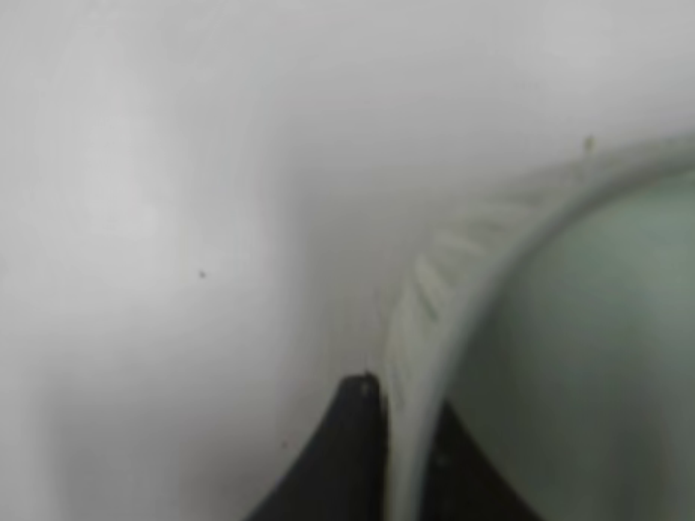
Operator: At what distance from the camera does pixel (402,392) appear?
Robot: About 11.2 cm
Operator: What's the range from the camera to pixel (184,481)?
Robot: About 16.1 cm
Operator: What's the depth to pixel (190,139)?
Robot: About 15.0 cm
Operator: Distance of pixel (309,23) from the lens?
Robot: About 14.7 cm
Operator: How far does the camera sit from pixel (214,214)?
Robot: About 15.3 cm
